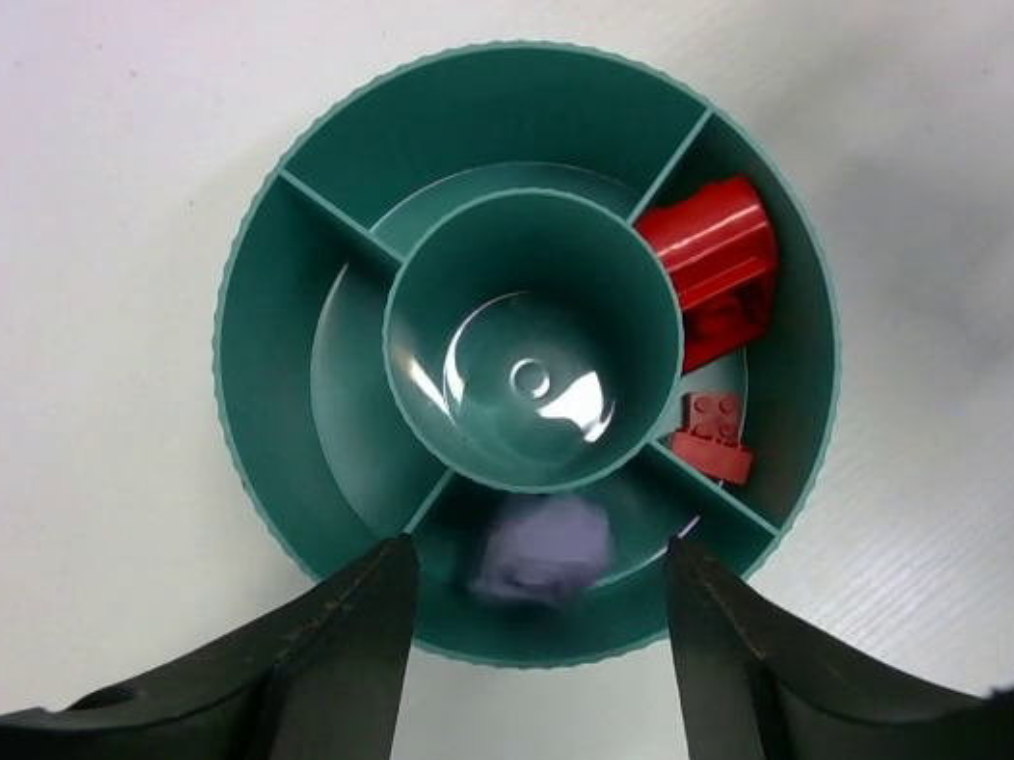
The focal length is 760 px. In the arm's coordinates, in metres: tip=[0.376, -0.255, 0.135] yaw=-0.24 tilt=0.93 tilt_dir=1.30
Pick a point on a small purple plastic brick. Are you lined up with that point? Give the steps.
Small purple plastic brick: at (533, 542)
Spot straight below the gripper: (538, 543)
Error right in the image ≈ -0.001 m
Error up in the image ≈ 0.000 m
Image right, in the arm's axes = (cos(yaw), sin(yaw)) = (cos(-0.24), sin(-0.24)) = (0.971, -0.238)
Image up, in the arm's axes = (-sin(yaw), cos(yaw)) = (0.238, 0.971)
Move = error right × image right + error up × image up = -0.001 × (0.971, -0.238) + 0.000 × (0.238, 0.971) = (-0.001, 0.000) m
New position = tip + move = (0.376, -0.255) + (-0.001, 0.000) = (0.375, -0.255) m
Distance to move = √((-0.001)² + 0.000²) = 0.001 m
Lined up (within 0.02 m)? 0.001 < 0.02, so yes
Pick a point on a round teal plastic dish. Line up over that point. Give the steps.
Round teal plastic dish: at (257, 386)
Spot straight below the gripper: (538, 543)
Error right in the image ≈ -0.072 m
Error up in the image ≈ 0.041 m
Image right, in the arm's axes = (cos(yaw), sin(yaw)) = (cos(-0.24), sin(-0.24)) = (0.971, -0.238)
Image up, in the arm's axes = (-sin(yaw), cos(yaw)) = (0.238, 0.971)
Move = error right × image right + error up × image up = -0.072 × (0.971, -0.238) + 0.041 × (0.238, 0.971) = (-0.060, 0.057) m
New position = tip + move = (0.376, -0.255) + (-0.060, 0.057) = (0.316, -0.198) m
Distance to move = √((-0.060)² + 0.057²) = 0.083 m
Lined up already (within 0.02 m)? 0.083 ≥ 0.02, so no
